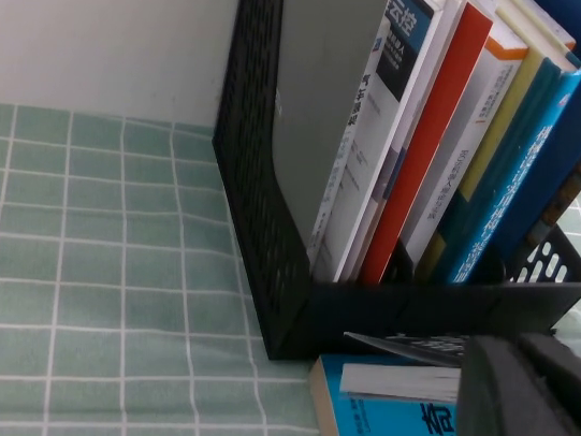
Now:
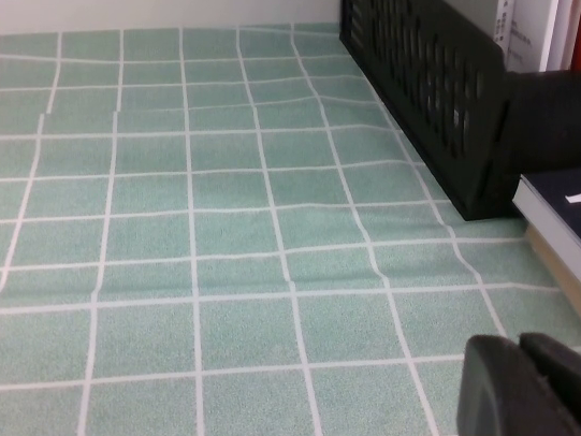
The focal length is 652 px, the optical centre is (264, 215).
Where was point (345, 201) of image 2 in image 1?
[182, 329]
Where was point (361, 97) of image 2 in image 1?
[217, 216]
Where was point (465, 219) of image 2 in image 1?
[269, 358]
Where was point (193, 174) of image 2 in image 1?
[61, 285]
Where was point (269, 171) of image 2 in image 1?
[126, 289]
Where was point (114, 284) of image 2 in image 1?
out of view
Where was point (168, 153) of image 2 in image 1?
[42, 257]
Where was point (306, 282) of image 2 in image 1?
[136, 413]
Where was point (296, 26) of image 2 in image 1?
[177, 125]
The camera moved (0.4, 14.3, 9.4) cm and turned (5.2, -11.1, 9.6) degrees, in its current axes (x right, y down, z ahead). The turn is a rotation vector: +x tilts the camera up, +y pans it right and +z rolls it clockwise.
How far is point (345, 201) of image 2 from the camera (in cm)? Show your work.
Match in image 1: (182, 329)
Lens distortion: small
Corrected for the turn = (182, 329) rotated by (-5.2, 11.1, -9.6) degrees = (333, 392)
Shift in y = 392 - 201 = 191 px
Pixels from centre = 392 - 215 = 177 px
Depth = (focal length * move down - pixels from centre * move ahead) / shift = (652 * 14.3 - 177 * 9.4) / 191 = (9323.6 - 1663.8) / 191 = 7659.8 / 191 = 40.1 cm
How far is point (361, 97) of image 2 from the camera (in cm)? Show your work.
Match in image 1: (217, 216)
Lens distortion: small
Corrected for the turn = (217, 216) rotated by (-5.2, 11.1, -9.6) degrees = (349, 273)
Shift in y = 273 - 97 = 176 px
Pixels from centre = 273 - 215 = 58 px
Depth = (focal length * move down - pixels from centre * move ahead) / shift = (652 * 14.3 - 58 * 9.4) / 176 = (9323.6 - 545.2) / 176 = 8778.4 / 176 = 49.9 cm
